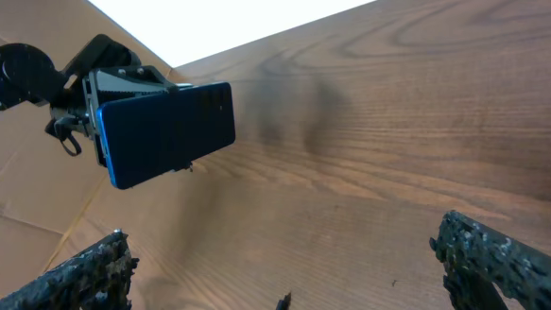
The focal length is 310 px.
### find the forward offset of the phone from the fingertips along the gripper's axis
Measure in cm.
17.3 cm.

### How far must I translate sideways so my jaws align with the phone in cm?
Left: 9.6 cm.

